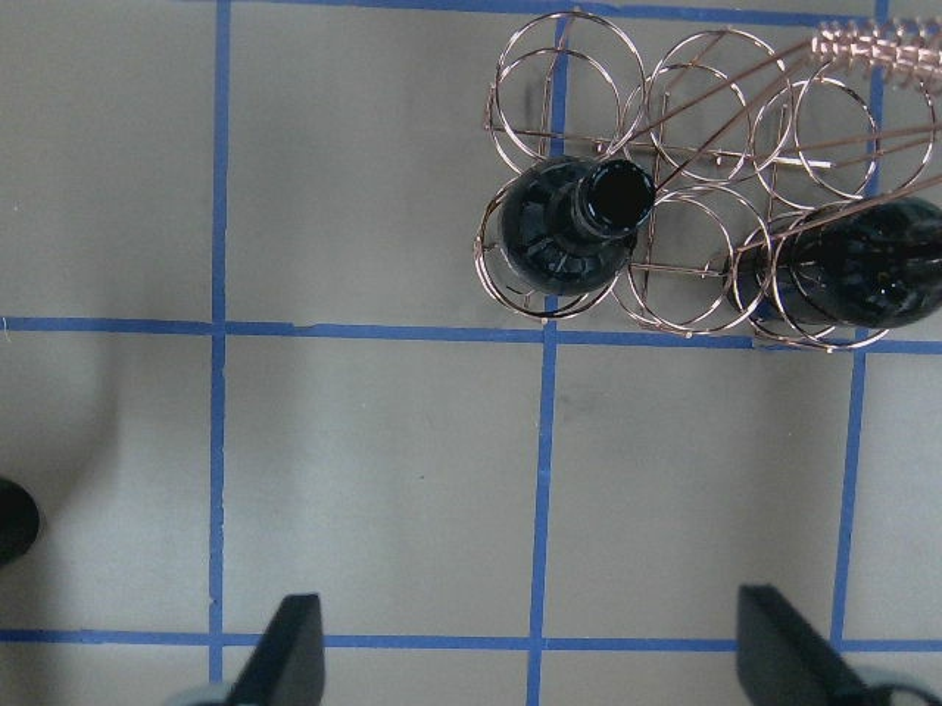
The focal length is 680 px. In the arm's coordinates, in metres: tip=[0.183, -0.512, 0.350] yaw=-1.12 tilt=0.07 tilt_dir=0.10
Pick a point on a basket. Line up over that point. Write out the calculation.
Basket: pixel (691, 90)
Where the gripper would land: (480, 419)
Gap right in the image ≈ 0.160 m
Gap up in the image ≈ 0.240 m
Image right, in the arm's axes = (cos(yaw), sin(yaw)) = (cos(-1.12), sin(-1.12)) = (0.436, -0.900)
Image up, in the arm's axes = (-sin(yaw), cos(yaw)) = (0.900, 0.436)
Move = gap right × image right + gap up × image up = 0.160 × (0.436, -0.900) + 0.240 × (0.900, 0.436) = (0.286, -0.039) m
Goal = tip + move = (0.183, -0.512) + (0.286, -0.039) = (0.469, -0.551) m
Length of the move = √(0.286² + (-0.039)²) = 0.289 m
Lined up to begin with (within 0.02 m)? 0.289 ≥ 0.02, so no
